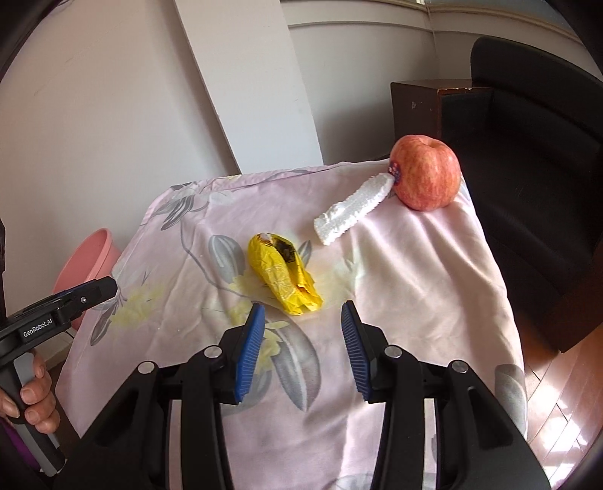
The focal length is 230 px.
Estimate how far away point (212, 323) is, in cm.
19.4
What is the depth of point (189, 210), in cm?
34.5
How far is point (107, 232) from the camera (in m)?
0.321
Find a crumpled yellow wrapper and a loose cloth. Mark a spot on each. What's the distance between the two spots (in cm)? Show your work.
Crumpled yellow wrapper: pixel (283, 275), depth ~ 18.5 cm
Loose cloth: pixel (415, 264), depth ~ 18.6 cm
Gap across the image ~ 11.3 cm
Depth gap = 18.6 - 18.5 = 0.1 cm
Total distance = sqrt(gap across the image**2 + depth gap**2) = sqrt(11.3**2 + 0.1**2) = 11.3 cm
